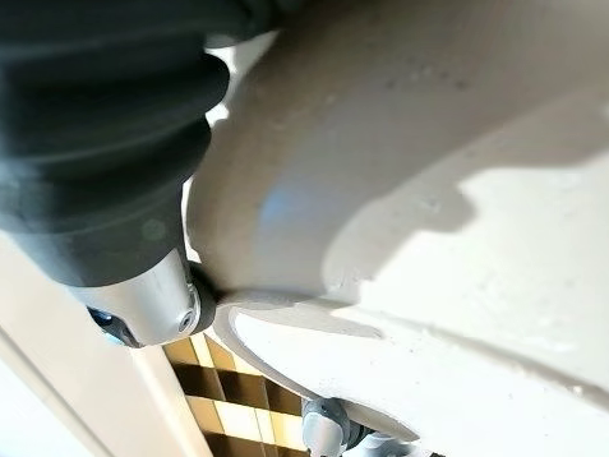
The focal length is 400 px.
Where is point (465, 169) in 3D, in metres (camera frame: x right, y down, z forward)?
(0.033, -0.012, 0.086)

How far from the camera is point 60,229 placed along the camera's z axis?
3.18 inches

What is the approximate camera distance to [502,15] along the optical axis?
76 millimetres

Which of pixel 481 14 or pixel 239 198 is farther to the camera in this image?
pixel 239 198

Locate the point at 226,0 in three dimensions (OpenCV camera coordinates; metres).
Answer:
(-0.012, -0.035, 0.065)

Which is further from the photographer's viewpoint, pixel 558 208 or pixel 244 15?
pixel 558 208

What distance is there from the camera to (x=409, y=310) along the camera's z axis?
0.114 metres

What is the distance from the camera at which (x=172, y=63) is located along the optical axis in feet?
0.232

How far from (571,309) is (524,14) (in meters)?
0.063

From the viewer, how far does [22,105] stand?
59 mm

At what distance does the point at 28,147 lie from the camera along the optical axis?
6.3cm

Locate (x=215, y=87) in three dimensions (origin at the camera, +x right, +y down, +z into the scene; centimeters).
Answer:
(-1.7, -2.7, 7.8)

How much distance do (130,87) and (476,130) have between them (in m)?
0.064

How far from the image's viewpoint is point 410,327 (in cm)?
12.8

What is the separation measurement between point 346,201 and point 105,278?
6.5cm

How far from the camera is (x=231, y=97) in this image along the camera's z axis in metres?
0.098

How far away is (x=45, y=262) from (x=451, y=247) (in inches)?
3.86

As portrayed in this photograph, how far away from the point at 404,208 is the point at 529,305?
0.037m

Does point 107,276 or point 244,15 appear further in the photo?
point 107,276

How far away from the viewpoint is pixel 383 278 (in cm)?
11.0

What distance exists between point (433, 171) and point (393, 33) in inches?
1.11
